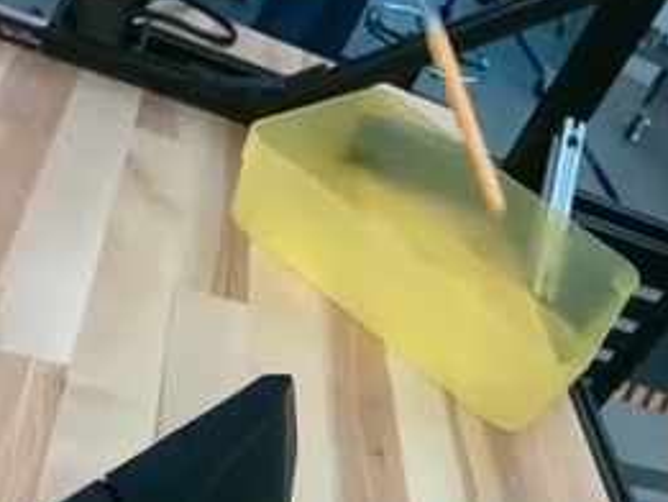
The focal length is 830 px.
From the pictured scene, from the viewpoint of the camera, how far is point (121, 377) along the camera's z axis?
41.2 cm

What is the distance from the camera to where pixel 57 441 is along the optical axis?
370 mm

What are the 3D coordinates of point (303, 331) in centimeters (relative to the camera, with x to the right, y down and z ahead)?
(-1.7, 4.8, 49.5)

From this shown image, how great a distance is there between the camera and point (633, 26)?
2.064 feet

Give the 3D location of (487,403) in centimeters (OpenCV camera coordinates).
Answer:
(9.3, 9.2, 49.3)

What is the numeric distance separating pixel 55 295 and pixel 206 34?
34.6 cm

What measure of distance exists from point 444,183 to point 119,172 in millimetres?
250

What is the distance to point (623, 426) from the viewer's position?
204.8cm

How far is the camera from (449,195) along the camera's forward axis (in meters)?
0.654

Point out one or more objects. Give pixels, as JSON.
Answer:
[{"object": "orange-handled metal spoon", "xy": [456, 103]}]

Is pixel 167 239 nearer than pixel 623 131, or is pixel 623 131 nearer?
pixel 167 239

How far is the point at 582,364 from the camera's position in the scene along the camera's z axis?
46.6 centimetres

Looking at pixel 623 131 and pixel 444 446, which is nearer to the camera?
pixel 444 446

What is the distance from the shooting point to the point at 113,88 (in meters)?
0.619

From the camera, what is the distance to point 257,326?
480 mm

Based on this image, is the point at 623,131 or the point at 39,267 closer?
the point at 39,267

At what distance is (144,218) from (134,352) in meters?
0.112

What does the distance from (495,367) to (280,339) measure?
127 mm
